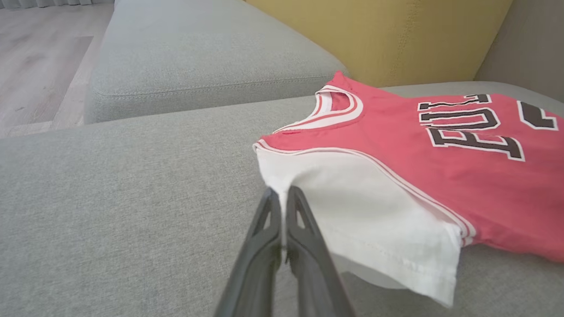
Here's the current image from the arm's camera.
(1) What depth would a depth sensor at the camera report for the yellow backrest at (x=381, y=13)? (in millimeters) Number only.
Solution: 564
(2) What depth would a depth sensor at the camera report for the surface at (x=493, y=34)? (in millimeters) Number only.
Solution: 615
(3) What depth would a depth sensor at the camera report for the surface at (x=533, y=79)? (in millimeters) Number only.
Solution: 594
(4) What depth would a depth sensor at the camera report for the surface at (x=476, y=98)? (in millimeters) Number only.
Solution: 250
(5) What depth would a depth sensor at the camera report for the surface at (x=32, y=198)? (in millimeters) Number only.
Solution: 199
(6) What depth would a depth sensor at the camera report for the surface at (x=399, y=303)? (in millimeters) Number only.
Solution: 151
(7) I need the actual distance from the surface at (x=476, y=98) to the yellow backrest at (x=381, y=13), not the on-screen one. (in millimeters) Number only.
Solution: 400
